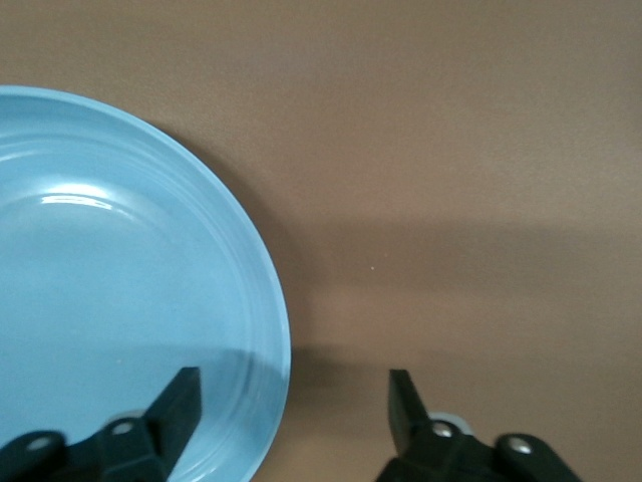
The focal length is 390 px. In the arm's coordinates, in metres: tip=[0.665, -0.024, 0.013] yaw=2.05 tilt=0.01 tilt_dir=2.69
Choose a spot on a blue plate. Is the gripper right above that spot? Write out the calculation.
Blue plate: at (110, 291)
Going straight down, the gripper lands at: (299, 366)
Gap right in the image ≈ -0.083 m
Gap up in the image ≈ 0.038 m
Image right, in the arm's axes = (cos(yaw), sin(yaw)) = (cos(2.05), sin(2.05)) = (-0.461, 0.887)
Image up, in the arm's axes = (-sin(yaw), cos(yaw)) = (-0.887, -0.461)
Move = gap right × image right + gap up × image up = -0.083 × (-0.461, 0.887) + 0.038 × (-0.887, -0.461) = (0.005, -0.091) m
Goal = tip + move = (0.665, -0.024) + (0.005, -0.091) = (0.670, -0.115) m
Length of the move = √(0.005² + (-0.091)²) = 0.091 m
Lined up (within 0.02 m)? 0.091 ≥ 0.02, so no
